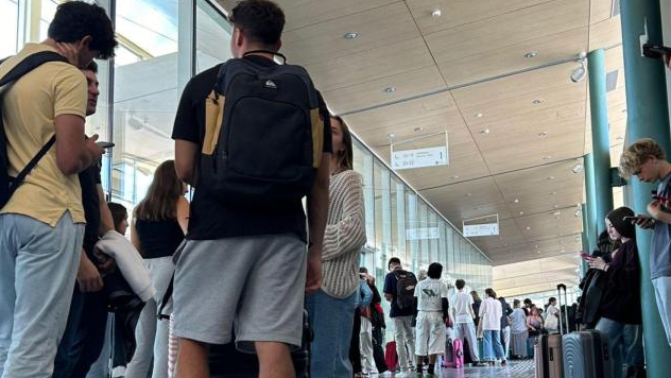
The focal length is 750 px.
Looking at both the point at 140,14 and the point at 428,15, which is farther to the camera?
the point at 428,15

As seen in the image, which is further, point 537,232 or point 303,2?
point 537,232

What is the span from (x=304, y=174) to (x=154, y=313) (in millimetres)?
2136

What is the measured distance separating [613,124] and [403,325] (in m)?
9.49

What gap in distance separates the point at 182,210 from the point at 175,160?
1.80 metres

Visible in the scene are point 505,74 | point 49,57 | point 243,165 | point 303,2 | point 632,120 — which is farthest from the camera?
point 505,74

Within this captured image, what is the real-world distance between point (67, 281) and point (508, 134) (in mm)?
15196

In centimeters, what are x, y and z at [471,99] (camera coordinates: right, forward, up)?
(247, 1364, 163)

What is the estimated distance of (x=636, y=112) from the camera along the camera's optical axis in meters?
5.36

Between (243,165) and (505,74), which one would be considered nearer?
(243,165)

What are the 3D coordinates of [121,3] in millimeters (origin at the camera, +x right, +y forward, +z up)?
(-2037, 7171, 1764)

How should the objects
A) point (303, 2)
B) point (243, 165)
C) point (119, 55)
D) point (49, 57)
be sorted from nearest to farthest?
point (243, 165)
point (49, 57)
point (119, 55)
point (303, 2)

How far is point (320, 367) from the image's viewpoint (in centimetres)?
282

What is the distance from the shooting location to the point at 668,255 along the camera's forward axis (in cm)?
388

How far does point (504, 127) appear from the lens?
52.6 feet

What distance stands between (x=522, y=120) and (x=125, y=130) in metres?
10.6

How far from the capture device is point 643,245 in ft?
16.1

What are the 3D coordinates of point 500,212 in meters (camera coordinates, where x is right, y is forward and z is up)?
(5.66, 25.82, -0.82)

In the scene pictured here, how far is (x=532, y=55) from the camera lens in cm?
1215

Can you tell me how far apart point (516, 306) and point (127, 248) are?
63.9 ft

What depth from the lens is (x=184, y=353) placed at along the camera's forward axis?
1.88 meters

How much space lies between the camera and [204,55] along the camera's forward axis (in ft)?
30.4

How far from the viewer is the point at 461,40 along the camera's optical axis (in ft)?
35.3
